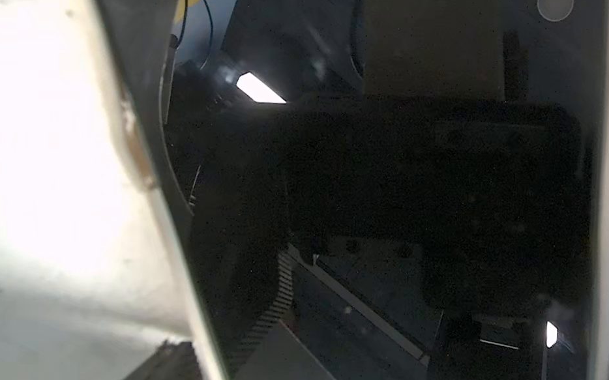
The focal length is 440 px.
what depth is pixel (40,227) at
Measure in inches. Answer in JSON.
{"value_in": 4}
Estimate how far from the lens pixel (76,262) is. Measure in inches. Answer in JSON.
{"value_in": 4}
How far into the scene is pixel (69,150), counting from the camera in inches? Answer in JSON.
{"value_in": 4}
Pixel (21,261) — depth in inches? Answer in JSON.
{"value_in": 4}
